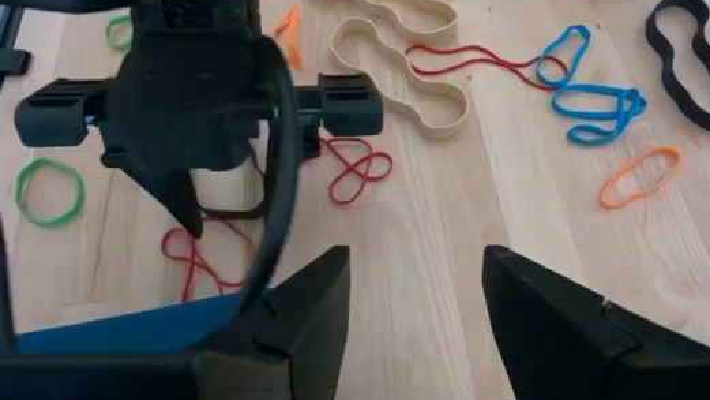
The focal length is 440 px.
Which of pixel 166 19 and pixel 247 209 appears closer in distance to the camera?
pixel 166 19

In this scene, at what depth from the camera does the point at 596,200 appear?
0.331m

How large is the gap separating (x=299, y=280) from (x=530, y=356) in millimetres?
45

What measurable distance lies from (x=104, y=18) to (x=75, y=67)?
62 mm

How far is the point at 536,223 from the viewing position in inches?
12.88

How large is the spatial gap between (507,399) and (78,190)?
0.357 metres

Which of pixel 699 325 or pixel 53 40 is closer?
pixel 699 325

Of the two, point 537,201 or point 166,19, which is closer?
point 166,19

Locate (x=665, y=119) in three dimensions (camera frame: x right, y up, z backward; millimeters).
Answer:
(260, 67, -354)

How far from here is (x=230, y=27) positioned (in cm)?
19.3

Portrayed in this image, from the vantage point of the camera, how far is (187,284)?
325 mm

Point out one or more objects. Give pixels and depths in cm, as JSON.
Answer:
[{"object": "counter", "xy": [507, 198], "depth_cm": 33.6}]

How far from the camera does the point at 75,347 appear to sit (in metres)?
0.256

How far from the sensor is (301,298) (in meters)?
0.076

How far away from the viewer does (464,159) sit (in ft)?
1.153

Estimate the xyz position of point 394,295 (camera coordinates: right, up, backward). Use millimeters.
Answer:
(28, -67, -313)

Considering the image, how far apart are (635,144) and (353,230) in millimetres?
240

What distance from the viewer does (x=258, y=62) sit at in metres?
0.189
